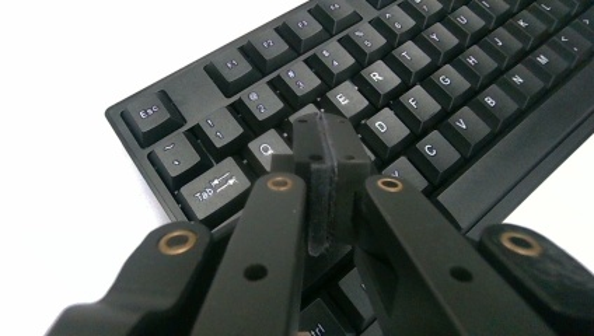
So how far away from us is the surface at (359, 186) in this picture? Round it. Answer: about 8 cm
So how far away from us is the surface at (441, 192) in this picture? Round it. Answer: about 11 cm
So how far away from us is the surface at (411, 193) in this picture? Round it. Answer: about 8 cm
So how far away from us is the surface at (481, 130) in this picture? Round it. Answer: about 12 cm
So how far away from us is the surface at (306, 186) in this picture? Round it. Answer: about 8 cm
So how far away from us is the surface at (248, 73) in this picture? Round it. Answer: about 12 cm
